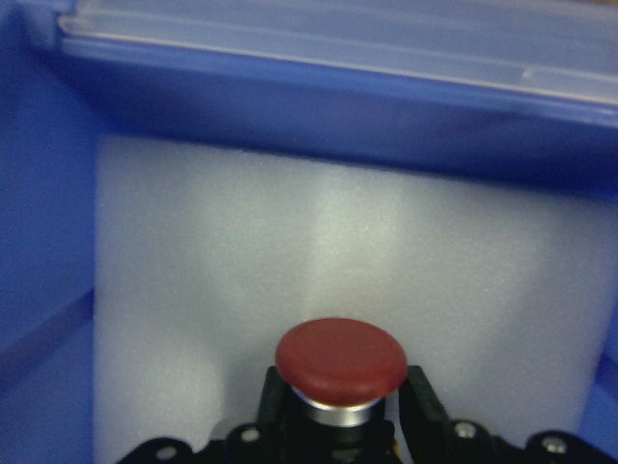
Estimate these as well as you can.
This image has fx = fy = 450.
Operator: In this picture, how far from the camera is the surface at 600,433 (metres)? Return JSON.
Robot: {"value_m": 0.148}
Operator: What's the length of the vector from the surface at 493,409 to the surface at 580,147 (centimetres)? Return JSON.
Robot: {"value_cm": 9.4}
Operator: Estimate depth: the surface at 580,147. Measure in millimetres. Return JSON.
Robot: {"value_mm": 119}
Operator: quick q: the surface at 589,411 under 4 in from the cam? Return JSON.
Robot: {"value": false}
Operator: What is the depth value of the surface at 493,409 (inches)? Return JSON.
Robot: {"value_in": 6.2}
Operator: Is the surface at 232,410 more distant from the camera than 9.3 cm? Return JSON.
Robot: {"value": true}
